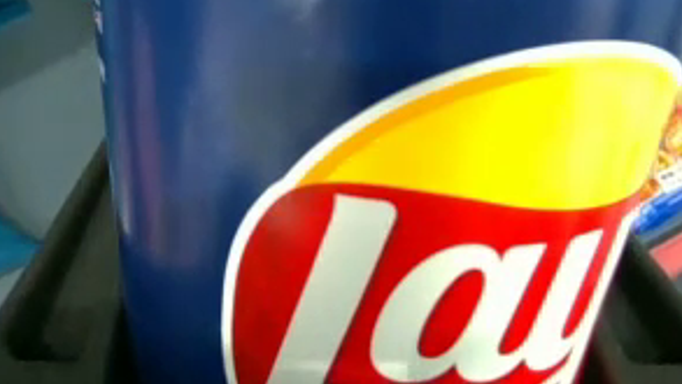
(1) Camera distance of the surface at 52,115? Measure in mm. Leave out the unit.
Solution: 354
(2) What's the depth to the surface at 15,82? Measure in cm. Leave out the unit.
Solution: 37.0
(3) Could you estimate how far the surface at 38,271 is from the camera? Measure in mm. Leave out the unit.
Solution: 80
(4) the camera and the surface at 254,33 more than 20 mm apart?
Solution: yep
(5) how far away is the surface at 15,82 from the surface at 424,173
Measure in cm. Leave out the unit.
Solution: 36.4
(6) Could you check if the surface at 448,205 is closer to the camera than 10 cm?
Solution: yep
